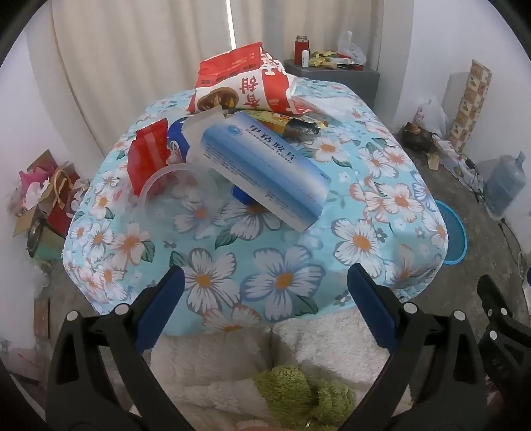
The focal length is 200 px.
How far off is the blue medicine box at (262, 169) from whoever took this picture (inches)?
approximately 6.8 in
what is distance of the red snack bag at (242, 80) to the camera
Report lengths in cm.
approximately 21.7 cm
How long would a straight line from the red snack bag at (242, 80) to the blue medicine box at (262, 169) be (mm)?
approximately 139 mm
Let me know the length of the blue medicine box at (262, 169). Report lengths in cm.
approximately 13.0 cm
